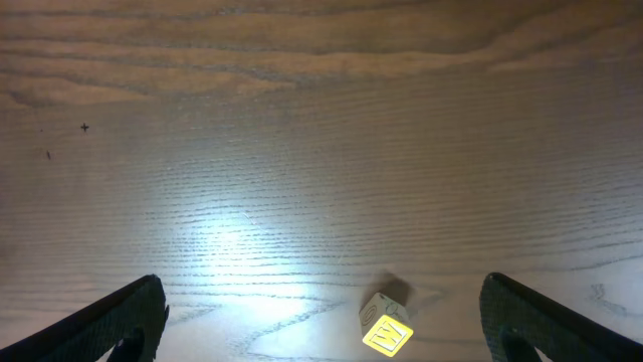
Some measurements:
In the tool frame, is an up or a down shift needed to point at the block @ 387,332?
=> down
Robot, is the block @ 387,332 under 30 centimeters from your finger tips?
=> yes
